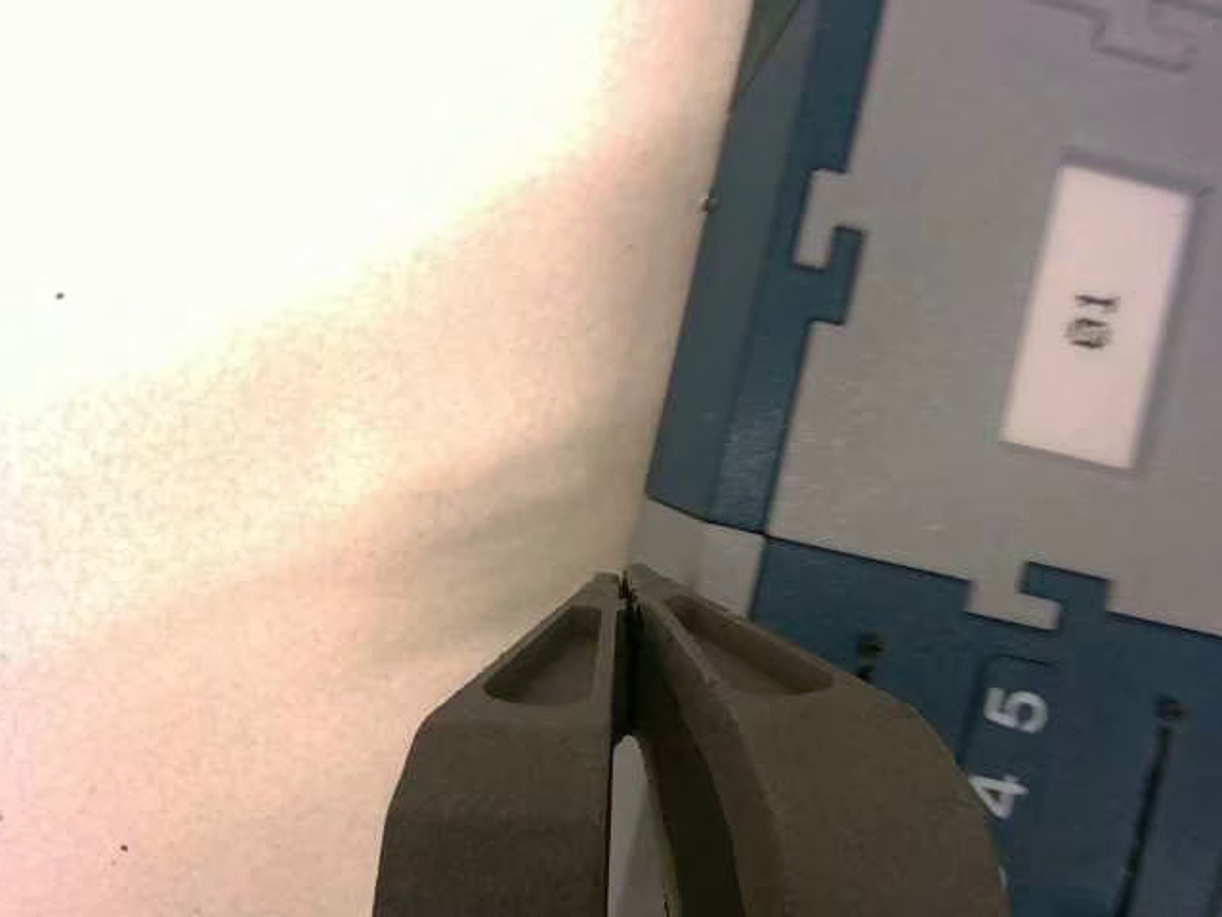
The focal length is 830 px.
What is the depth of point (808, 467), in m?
0.14
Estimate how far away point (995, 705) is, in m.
0.14
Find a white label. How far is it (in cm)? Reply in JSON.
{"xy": [1119, 218], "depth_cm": 14.0}
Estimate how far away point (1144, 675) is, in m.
0.14
